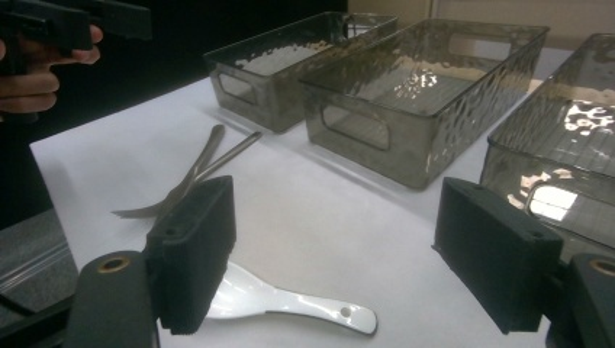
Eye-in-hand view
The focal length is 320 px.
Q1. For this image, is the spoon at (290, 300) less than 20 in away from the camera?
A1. yes

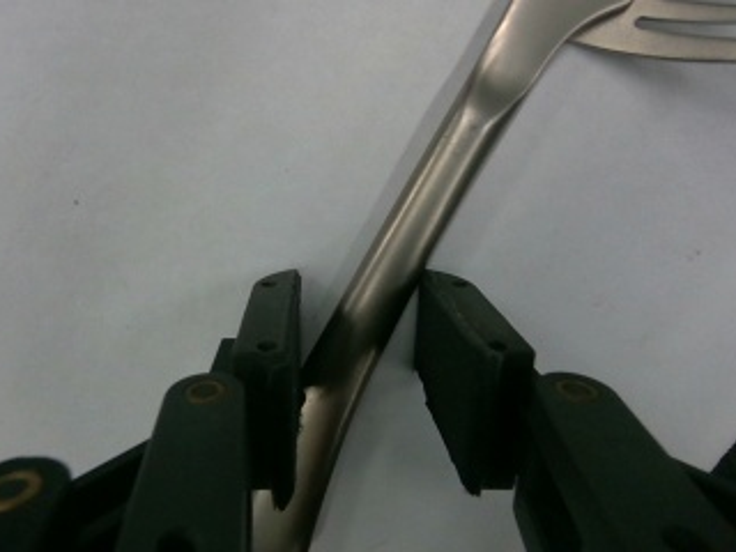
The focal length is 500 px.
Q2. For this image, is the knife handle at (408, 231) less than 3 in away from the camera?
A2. no

